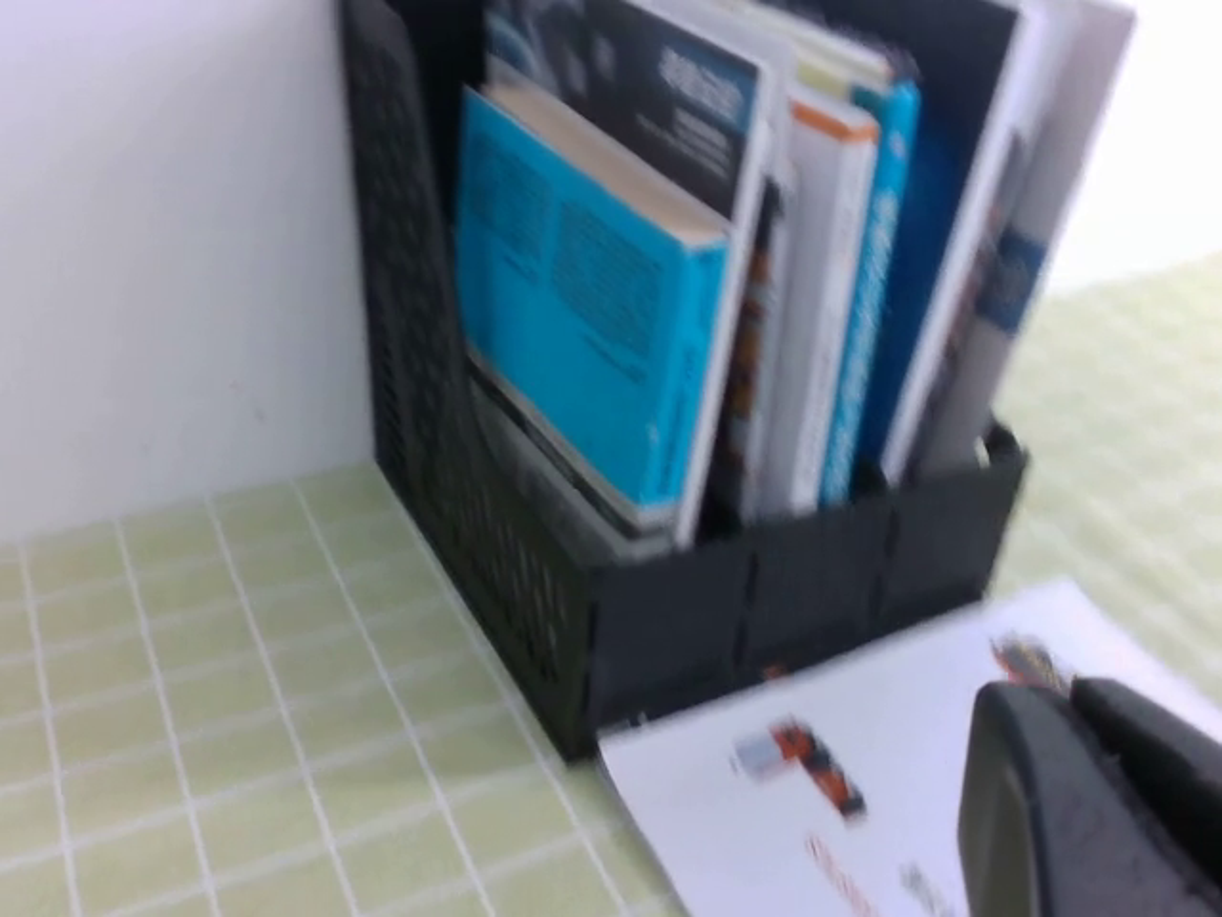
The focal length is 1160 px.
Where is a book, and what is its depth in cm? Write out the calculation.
Pixel: (587, 266)
Edges: (574, 481), (598, 132)
Size in pixels = sqrt((598 - 574)^2 + (481 - 132)^2) = 350 px
Actual size: about 14.6 cm
Distance from the camera = focal length * actual size / size in pixels = 1160 * 14.6 / 350 = 48.4 cm
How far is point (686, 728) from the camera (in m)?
0.549
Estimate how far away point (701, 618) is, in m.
0.513
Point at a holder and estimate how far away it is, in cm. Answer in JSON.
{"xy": [608, 648], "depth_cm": 49.2}
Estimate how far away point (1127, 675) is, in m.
0.602
